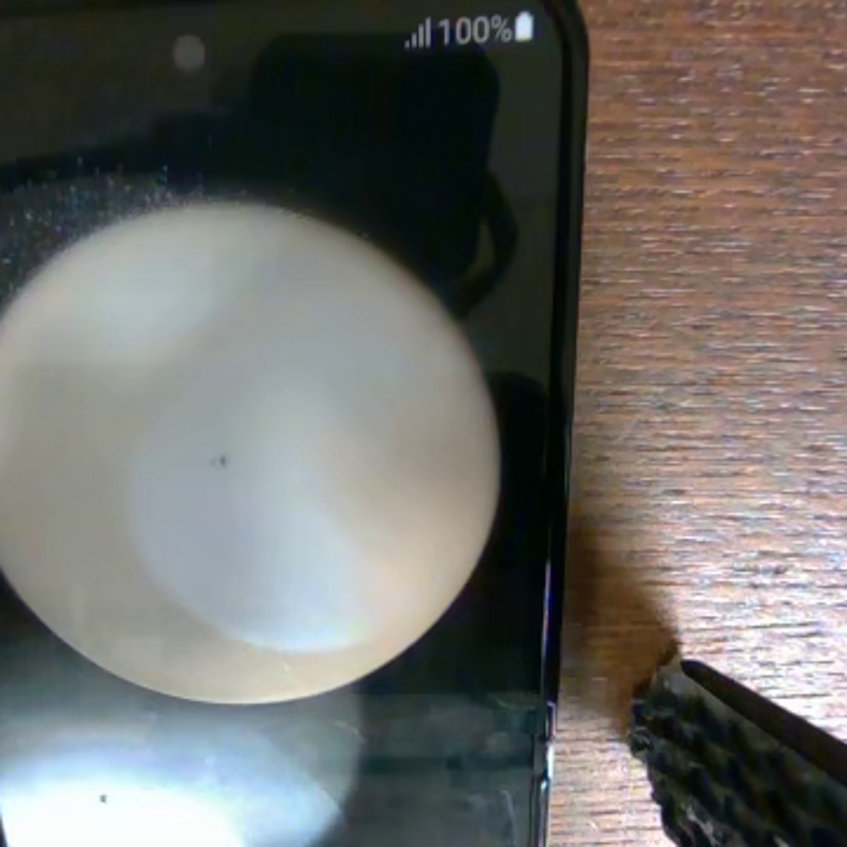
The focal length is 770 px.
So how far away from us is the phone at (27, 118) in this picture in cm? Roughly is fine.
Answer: 7 cm
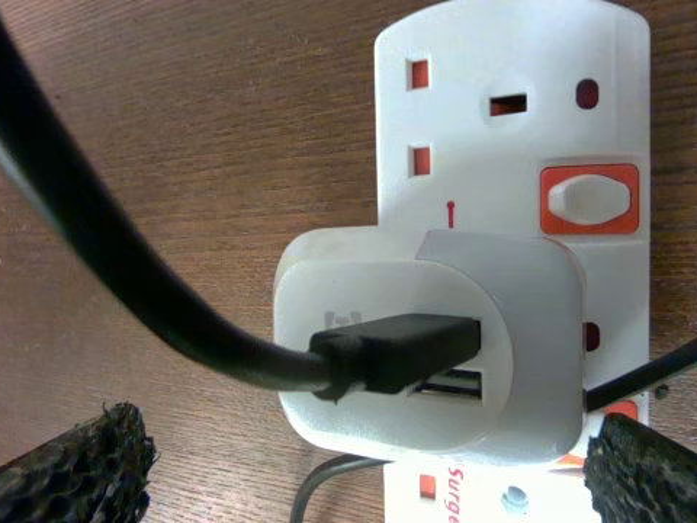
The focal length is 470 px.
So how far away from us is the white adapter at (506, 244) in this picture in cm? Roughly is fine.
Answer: 9 cm
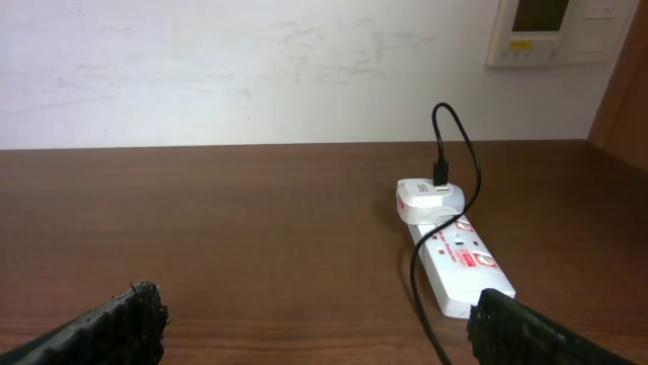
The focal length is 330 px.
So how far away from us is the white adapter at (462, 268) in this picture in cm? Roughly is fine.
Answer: 30 cm
